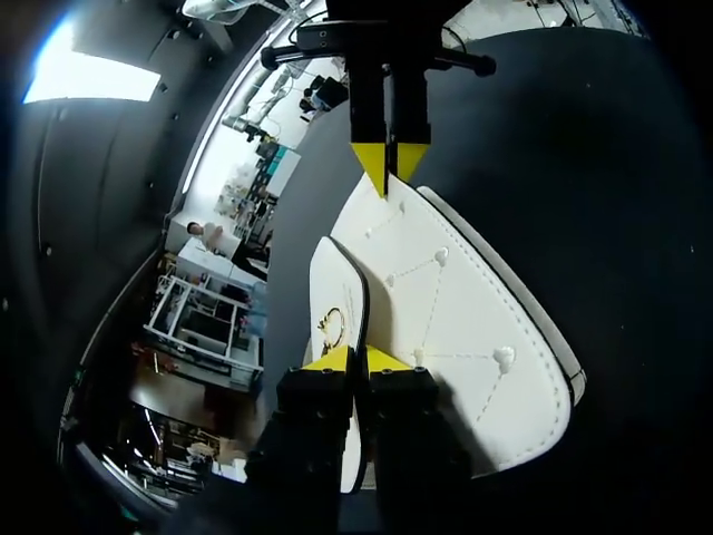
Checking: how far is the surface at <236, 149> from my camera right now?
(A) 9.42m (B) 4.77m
(B) 4.77m
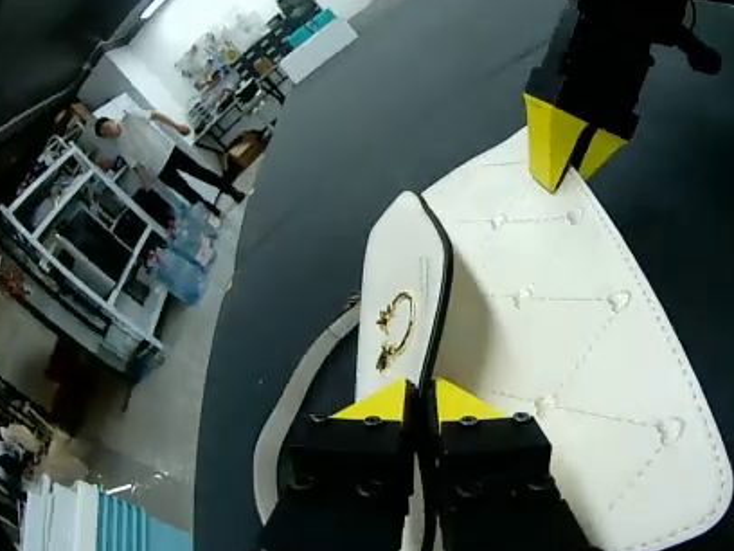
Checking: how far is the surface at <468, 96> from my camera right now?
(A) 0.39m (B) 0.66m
(A) 0.39m
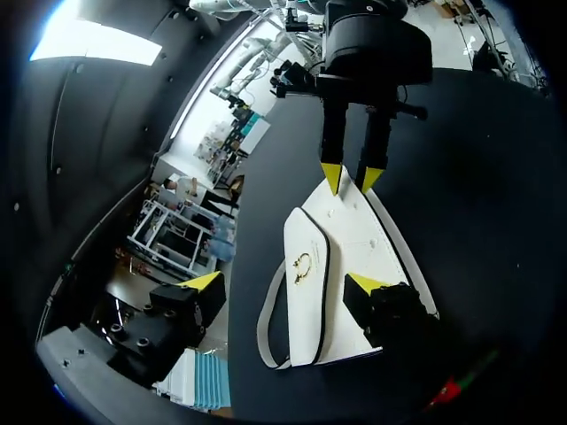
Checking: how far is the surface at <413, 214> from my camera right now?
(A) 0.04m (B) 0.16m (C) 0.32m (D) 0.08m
(B) 0.16m
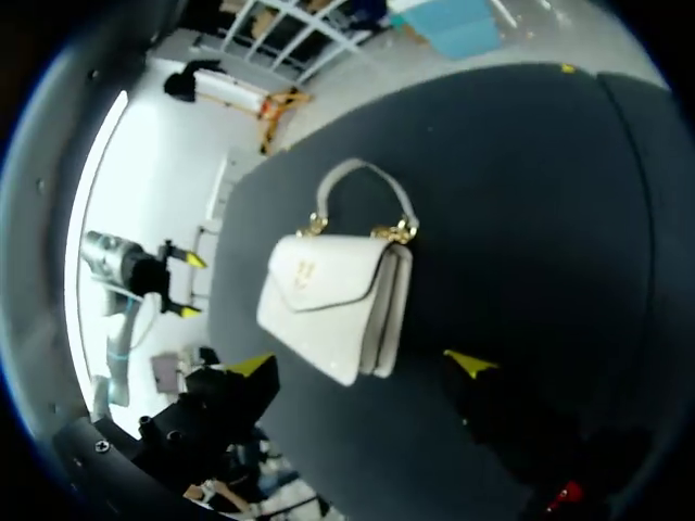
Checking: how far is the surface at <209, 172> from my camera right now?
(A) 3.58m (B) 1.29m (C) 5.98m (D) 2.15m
(D) 2.15m
